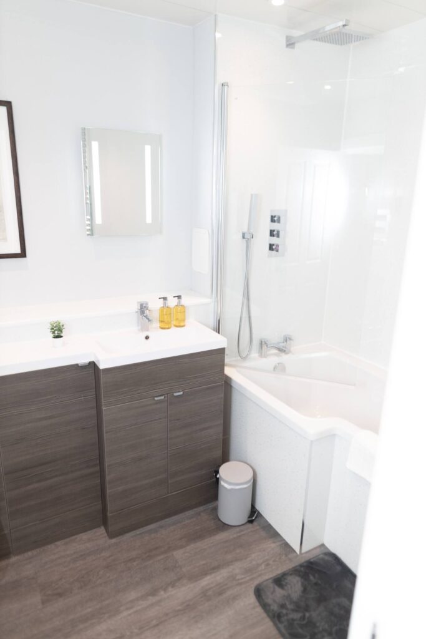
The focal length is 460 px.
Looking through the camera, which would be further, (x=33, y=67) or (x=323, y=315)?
(x=323, y=315)

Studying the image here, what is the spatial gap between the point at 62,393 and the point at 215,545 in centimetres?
106

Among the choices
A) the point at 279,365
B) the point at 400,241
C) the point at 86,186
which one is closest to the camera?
the point at 400,241

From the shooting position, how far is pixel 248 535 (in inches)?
91.4

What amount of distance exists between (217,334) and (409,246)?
2.21m

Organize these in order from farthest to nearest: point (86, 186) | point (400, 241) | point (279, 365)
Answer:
point (279, 365)
point (86, 186)
point (400, 241)

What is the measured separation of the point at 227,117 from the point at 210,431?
1671 millimetres

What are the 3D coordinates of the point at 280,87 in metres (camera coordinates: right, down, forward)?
(0.36, -1.24, 2.44)

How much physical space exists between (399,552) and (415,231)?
22 centimetres

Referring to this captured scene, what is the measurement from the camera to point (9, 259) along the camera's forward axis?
2.29 metres

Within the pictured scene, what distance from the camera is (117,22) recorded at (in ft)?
7.48

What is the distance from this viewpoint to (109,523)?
224 cm

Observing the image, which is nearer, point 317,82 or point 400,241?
point 400,241

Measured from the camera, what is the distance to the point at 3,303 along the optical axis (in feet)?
7.63

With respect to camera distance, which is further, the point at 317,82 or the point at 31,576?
the point at 317,82

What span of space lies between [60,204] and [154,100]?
77cm

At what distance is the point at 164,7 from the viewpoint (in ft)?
7.29

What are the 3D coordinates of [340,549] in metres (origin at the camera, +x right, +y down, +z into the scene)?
(0.60, 1.09, 2.16)

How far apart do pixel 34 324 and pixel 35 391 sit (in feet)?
1.16

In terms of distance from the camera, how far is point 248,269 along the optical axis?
8.79 ft

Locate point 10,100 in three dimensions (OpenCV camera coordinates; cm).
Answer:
(-94, -102, 213)

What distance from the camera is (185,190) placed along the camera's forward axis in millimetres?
2680

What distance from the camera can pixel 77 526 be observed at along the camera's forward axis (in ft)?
7.48
